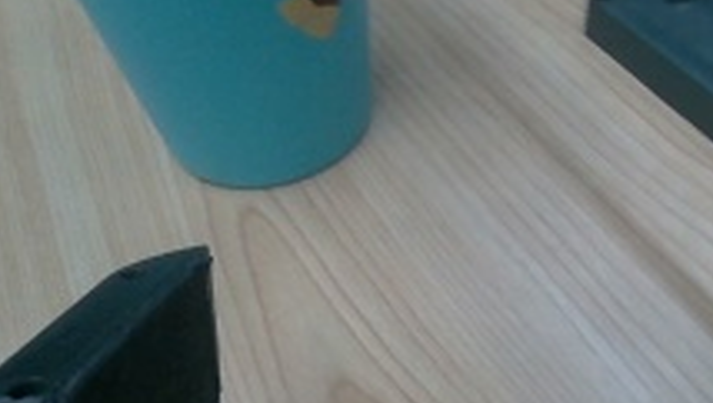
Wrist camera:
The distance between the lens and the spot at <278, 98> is 18 cm.
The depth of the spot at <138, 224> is 19 cm.
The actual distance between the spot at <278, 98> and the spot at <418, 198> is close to 4 cm.
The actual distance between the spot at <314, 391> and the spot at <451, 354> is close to 3 cm.
